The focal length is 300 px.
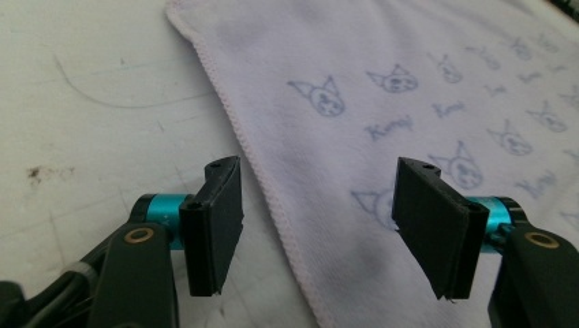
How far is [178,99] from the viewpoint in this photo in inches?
4.98

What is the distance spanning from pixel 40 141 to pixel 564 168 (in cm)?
26.7

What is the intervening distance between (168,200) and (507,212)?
8.4 centimetres

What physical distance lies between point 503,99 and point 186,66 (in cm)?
20.6

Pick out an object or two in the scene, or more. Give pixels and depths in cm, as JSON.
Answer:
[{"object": "bare mat", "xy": [103, 103], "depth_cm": 11.5}, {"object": "printed cloth", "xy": [410, 88], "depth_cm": 17.9}]

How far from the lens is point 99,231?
92 millimetres

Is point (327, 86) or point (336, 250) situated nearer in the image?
point (336, 250)

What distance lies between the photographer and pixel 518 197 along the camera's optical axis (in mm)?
153

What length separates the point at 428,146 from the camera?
0.510ft

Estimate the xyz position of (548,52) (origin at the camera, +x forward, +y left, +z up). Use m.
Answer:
(0.269, -0.236, 0.102)

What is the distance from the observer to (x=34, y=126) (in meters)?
0.10

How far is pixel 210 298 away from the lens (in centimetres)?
9.1

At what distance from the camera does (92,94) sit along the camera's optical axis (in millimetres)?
116

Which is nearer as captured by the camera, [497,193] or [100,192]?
[100,192]

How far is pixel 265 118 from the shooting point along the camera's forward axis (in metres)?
0.13

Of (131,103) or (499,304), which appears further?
(131,103)

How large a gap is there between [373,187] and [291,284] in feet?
0.19

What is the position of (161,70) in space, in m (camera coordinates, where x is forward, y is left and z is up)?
(0.132, 0.057, 0.042)
